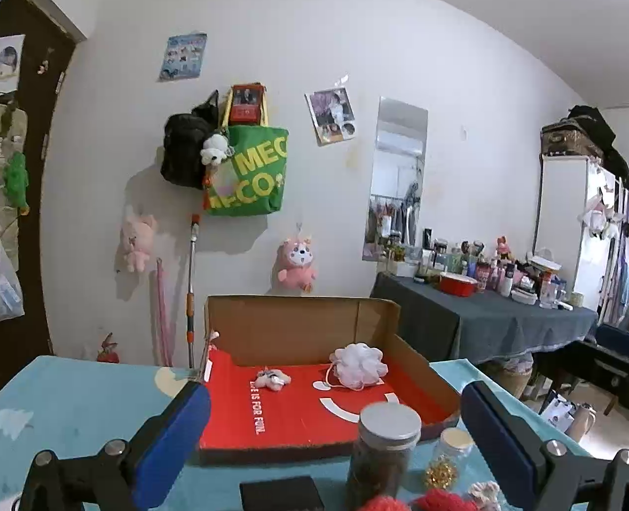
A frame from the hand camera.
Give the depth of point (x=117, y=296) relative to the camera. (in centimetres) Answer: 127.9
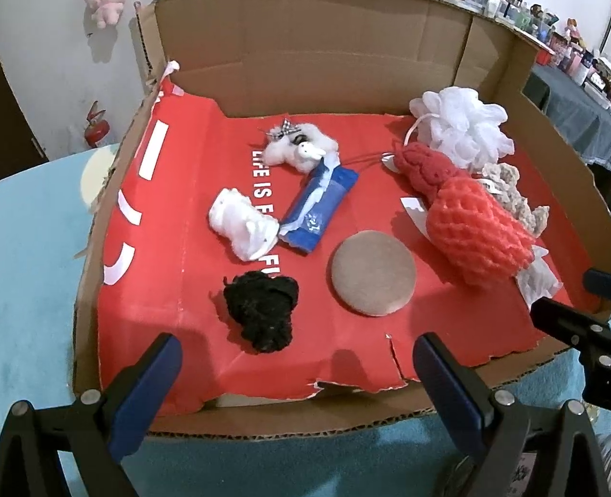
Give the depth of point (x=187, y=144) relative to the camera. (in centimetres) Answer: 20.5
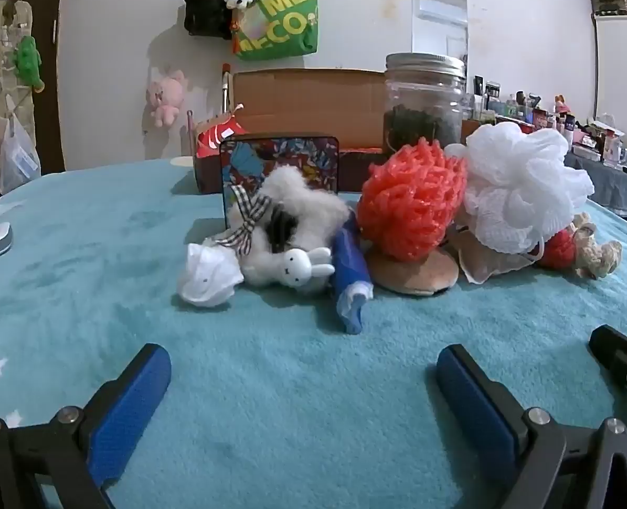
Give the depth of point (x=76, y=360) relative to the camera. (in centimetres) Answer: 10.0
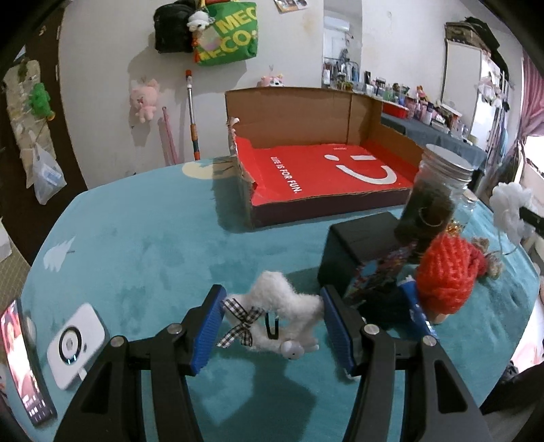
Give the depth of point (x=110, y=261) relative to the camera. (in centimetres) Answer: 20.2
